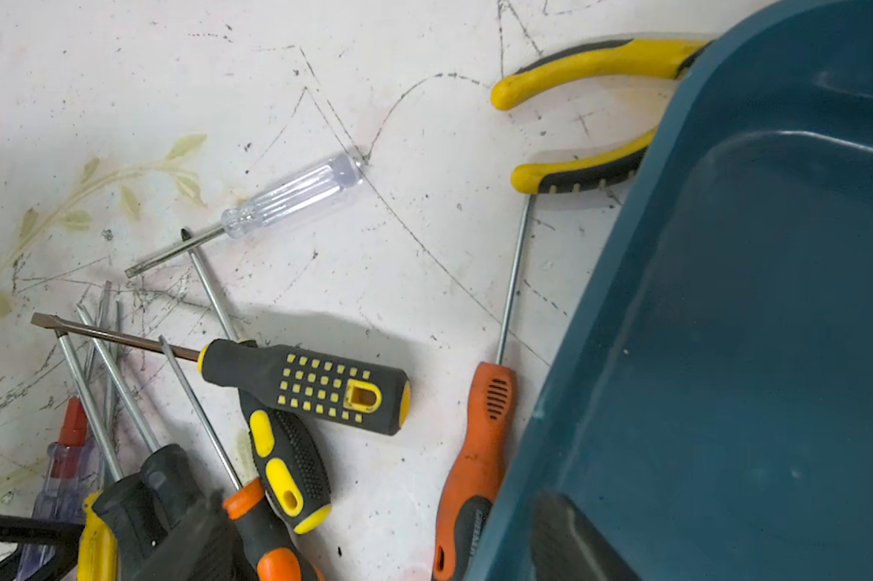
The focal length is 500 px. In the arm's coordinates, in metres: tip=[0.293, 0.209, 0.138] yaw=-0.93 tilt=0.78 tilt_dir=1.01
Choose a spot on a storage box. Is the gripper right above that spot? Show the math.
Storage box: at (865, 381)
Spot straight below the gripper: (470, 454)
Error right in the image: about 0.133 m
Error up in the image: about 0.026 m
Image right, in the arm's axes = (cos(yaw), sin(yaw)) = (cos(-0.93), sin(-0.93)) = (0.598, -0.802)
Image up, in the arm's axes = (-sin(yaw), cos(yaw)) = (0.802, 0.598)
Move = error right * image right + error up * image up = 0.133 * (0.598, -0.802) + 0.026 * (0.802, 0.598) = (0.100, -0.091) m
Goal = tip + move = (0.293, 0.209) + (0.100, -0.091) = (0.393, 0.118) m
Length of the move = sqrt(0.100^2 + (-0.091)^2) = 0.135 m
Lined up (within 0.02 m)? 0.135 >= 0.02, so no
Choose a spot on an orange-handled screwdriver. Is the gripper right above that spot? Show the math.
Orange-handled screwdriver: at (478, 458)
Spot straight below the gripper: (470, 454)
Error right in the image: about 0.003 m
Error up in the image: about -0.001 m
Image right, in the arm's axes = (cos(yaw), sin(yaw)) = (cos(-0.93), sin(-0.93)) = (0.598, -0.802)
Image up, in the arm's axes = (-sin(yaw), cos(yaw)) = (0.802, 0.598)
Move = error right * image right + error up * image up = 0.003 * (0.598, -0.802) + (-0.001) * (0.802, 0.598) = (0.001, -0.003) m
Goal = tip + move = (0.293, 0.209) + (0.001, -0.003) = (0.294, 0.206) m
Length of the move = sqrt(0.001^2 + (-0.003)^2) = 0.003 m
Lined up (within 0.02 m)? 0.003 < 0.02, so yes
